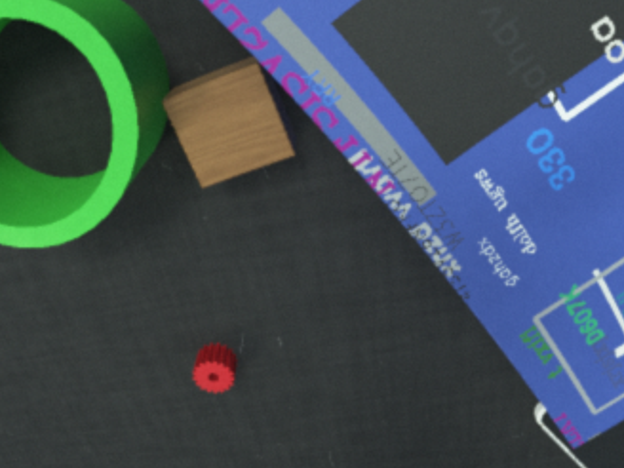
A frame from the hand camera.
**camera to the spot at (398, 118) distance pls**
It's roughly 138 mm from the lens.

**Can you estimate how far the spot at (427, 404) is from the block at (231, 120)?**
Around 182 mm, point to point.

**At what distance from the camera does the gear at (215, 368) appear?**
The gear at (215, 368) sits about 267 mm away.

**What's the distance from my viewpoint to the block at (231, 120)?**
Somewhere near 206 mm.

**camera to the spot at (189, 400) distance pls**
Close to 295 mm.

